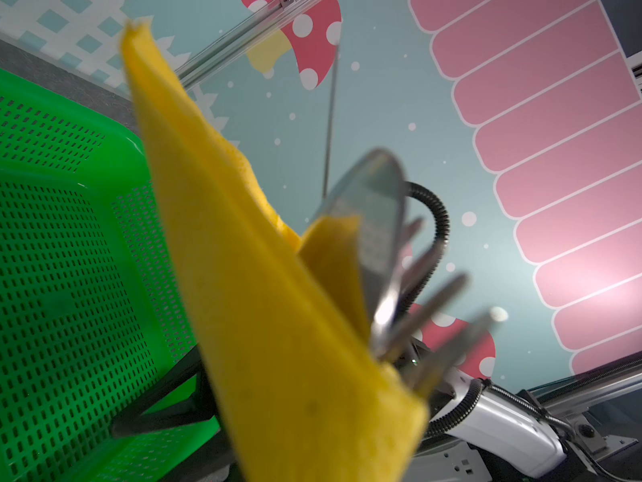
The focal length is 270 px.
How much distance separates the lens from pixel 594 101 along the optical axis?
57.0 centimetres

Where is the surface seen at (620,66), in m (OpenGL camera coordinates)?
(0.595, 0.325, -0.558)

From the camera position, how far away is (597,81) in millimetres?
565

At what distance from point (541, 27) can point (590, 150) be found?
0.257 m

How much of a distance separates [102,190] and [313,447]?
0.460 meters

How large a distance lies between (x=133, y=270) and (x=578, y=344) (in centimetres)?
89.8

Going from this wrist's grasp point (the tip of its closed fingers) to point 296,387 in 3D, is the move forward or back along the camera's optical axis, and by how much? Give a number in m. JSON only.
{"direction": "back", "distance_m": 0.029}

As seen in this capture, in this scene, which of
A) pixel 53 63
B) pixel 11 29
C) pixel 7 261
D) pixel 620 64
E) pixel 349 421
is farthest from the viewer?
pixel 620 64

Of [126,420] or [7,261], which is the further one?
[7,261]

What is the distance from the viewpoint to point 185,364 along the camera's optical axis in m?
0.203

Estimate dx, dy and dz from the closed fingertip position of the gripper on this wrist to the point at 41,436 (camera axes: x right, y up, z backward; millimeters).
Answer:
(-239, -111, -131)

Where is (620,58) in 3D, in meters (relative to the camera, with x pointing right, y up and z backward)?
(0.594, 0.340, -0.557)

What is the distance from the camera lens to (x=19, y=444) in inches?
8.39

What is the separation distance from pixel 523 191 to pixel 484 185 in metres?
0.080

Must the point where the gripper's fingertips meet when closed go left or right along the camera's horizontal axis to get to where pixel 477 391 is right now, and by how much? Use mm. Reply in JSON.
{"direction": "right", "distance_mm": 177}

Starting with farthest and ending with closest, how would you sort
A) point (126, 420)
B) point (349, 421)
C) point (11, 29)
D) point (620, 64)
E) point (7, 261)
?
point (620, 64), point (11, 29), point (7, 261), point (126, 420), point (349, 421)

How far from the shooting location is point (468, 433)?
305 mm

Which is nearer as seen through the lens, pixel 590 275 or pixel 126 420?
pixel 126 420

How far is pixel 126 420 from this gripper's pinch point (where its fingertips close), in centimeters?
16.5

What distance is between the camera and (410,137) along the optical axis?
0.610 meters

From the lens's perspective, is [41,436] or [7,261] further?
[7,261]

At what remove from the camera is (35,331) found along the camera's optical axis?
248 mm

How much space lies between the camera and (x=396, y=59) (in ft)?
1.952

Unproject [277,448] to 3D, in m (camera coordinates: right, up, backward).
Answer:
(-0.010, -0.044, -0.062)

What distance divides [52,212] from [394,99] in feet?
2.068

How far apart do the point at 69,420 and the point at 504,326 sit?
0.768 metres

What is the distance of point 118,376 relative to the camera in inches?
12.04
